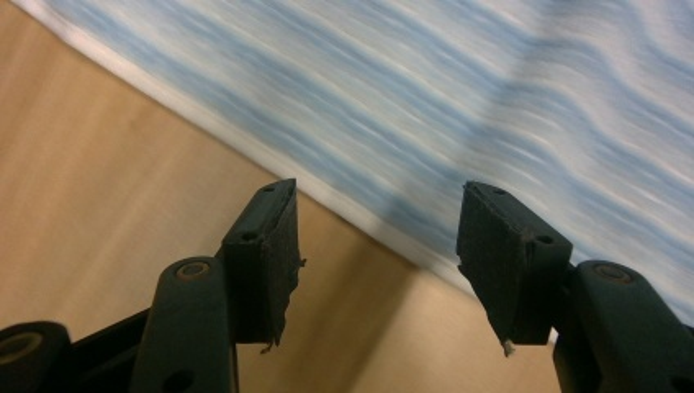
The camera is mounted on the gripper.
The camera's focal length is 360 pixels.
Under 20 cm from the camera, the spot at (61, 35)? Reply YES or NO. YES
